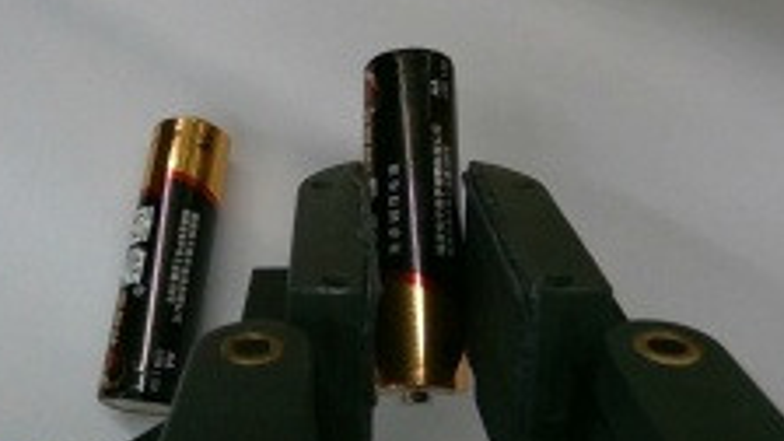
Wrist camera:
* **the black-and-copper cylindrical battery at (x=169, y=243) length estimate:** 0.05 meters
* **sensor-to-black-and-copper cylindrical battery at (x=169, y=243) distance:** 0.12 meters
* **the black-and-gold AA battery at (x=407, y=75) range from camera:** 0.10 meters
